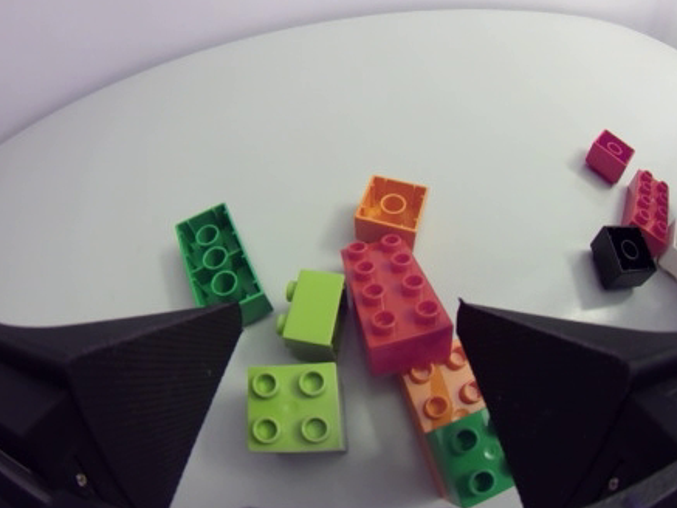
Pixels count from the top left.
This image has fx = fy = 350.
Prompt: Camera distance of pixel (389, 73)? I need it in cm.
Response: I'd estimate 29.1 cm.

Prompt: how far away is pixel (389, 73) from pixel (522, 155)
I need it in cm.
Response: 14.7 cm

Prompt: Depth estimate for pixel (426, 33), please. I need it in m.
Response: I'd say 0.347 m.

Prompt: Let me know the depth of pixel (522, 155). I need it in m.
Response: 0.220 m from the camera.

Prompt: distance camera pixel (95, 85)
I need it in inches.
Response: It's about 14.3 in away.

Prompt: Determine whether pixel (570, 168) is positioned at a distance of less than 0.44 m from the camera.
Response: yep

